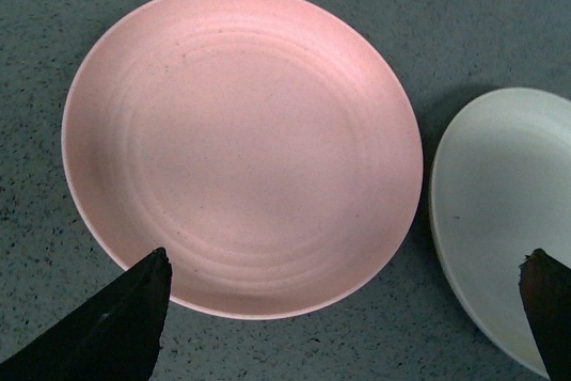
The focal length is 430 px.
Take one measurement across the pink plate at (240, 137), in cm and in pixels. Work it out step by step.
Actual size ≈ 21.5 cm
Edge pixels: (90, 53), (395, 249)
Size in pixels = √((395 − 90)² + (249 − 53)²) = 363 px
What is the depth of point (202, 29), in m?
0.300
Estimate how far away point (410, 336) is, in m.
0.270
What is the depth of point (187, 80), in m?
0.290
